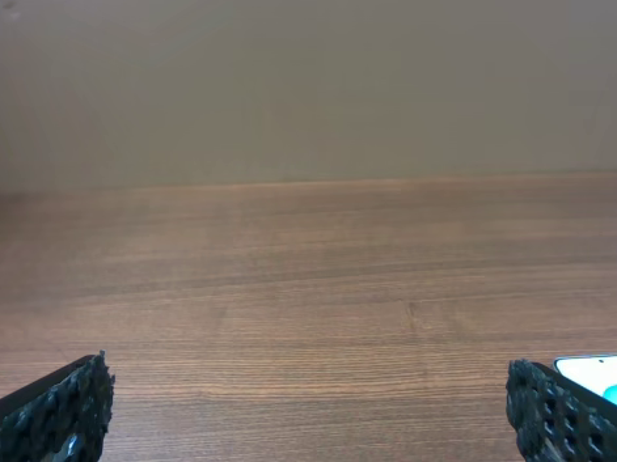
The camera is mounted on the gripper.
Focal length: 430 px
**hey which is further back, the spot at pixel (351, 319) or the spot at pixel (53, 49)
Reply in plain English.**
My answer is the spot at pixel (53, 49).

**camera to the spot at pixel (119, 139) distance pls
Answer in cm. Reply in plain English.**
It's roughly 59.9 cm from the lens.

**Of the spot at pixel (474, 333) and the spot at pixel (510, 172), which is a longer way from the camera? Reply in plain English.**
The spot at pixel (510, 172).

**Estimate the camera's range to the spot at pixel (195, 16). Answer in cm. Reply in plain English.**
Looks like 51.6 cm.

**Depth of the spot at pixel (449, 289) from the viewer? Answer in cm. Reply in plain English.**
I'd estimate 39.0 cm.

